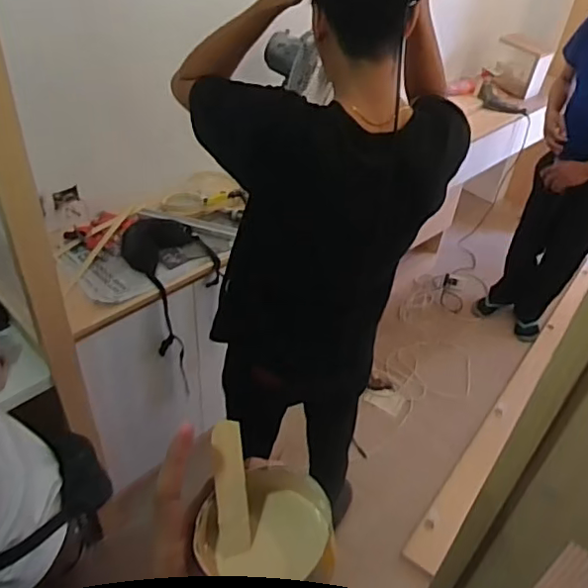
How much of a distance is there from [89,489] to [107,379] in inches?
22.98

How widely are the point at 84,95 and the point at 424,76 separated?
1105mm

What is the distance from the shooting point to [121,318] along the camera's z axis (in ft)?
4.977

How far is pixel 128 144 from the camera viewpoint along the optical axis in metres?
2.002

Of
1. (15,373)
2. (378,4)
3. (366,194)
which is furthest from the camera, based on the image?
(15,373)

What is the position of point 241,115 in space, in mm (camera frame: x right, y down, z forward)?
(-90, -305, 987)

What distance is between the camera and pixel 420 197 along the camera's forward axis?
101.4cm

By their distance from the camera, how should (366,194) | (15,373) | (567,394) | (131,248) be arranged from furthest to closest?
(131,248)
(15,373)
(366,194)
(567,394)

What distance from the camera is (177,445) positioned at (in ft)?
1.197

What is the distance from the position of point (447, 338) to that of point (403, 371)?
13.25 inches

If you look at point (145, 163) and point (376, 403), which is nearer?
point (145, 163)

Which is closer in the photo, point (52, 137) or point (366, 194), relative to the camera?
point (366, 194)

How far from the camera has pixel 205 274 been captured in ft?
5.624

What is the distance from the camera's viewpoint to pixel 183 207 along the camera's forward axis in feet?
6.098

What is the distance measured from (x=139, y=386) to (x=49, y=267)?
1.809 feet

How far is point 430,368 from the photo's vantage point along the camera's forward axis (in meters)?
2.615

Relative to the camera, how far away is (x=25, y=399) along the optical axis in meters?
1.374

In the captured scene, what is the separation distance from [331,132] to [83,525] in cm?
79.4

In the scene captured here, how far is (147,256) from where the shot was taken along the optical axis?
166.6 cm

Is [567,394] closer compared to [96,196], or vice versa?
[567,394]

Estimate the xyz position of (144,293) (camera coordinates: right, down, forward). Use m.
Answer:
(-0.405, -0.001, 1.564)

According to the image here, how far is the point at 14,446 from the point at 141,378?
751mm

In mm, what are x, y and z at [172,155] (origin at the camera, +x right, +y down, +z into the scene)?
(-456, -520, 2180)
